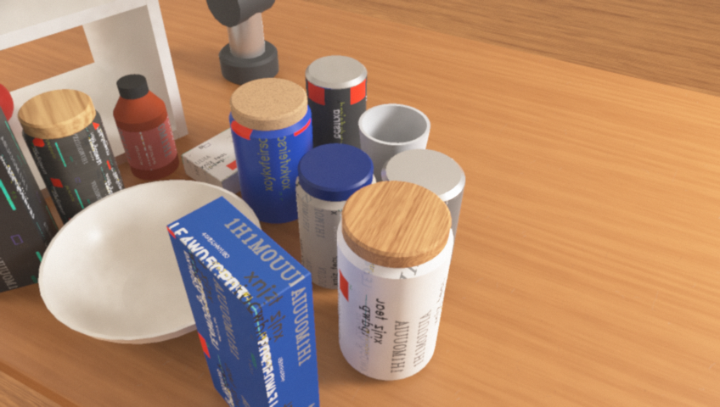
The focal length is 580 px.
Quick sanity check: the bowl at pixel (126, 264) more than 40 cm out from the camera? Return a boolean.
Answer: True
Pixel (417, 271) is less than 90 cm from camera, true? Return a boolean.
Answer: True
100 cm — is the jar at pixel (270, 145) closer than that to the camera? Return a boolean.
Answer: True
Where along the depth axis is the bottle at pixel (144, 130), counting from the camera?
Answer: Around 62.2 cm
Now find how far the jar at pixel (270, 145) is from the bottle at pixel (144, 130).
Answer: Around 16.9 cm
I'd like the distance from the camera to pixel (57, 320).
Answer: Around 52.2 cm
